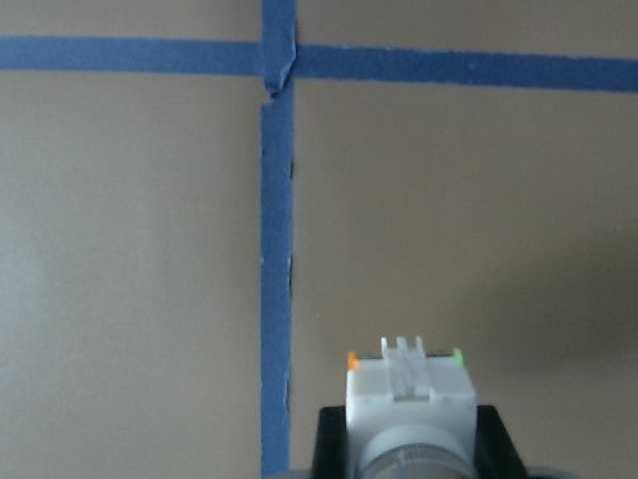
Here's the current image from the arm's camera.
spatial distance pixel x=309, y=430 to pixel x=377, y=411 (centimeters): 8
spatial distance pixel x=82, y=312 to pixel x=117, y=406 (centimeters): 4
range pixel x=84, y=201 to pixel x=100, y=283 (centimeters): 3
pixel x=309, y=430 depth (from camera) (centimeters): 21
pixel x=135, y=125 distance from viewpoint (centimeters): 19
camera range to pixel x=117, y=406 (centimeters): 21
